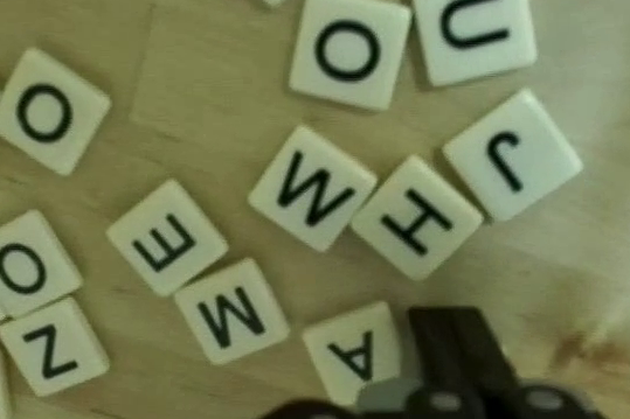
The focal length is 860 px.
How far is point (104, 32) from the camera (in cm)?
16.3
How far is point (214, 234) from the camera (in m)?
0.172
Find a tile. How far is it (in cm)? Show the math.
Pixel: (353, 27)
Edge pixels: (296, 37), (401, 60)
Size in the image = √((401 − 296)² + (60 − 37)²) = 107 px
Real size ≈ 1.9 cm
Depth = focal length × real size ÷ size in the image = 860 × 1.9 ÷ 107 = 15.3 cm
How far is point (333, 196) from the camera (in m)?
0.164
